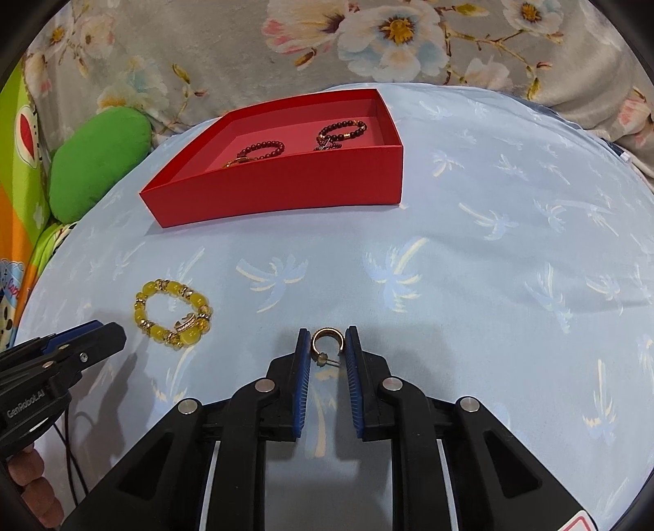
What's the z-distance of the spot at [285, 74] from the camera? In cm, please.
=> 41.0 centimetres
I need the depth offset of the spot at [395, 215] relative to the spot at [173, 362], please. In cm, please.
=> 4.7 centimetres
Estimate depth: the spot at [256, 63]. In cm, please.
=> 37.9 centimetres
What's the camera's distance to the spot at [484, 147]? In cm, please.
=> 24.3 centimetres
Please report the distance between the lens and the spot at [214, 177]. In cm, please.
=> 17.4 centimetres
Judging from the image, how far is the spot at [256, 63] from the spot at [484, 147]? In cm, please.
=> 47.0 centimetres
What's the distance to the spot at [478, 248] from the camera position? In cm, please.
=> 14.8 centimetres
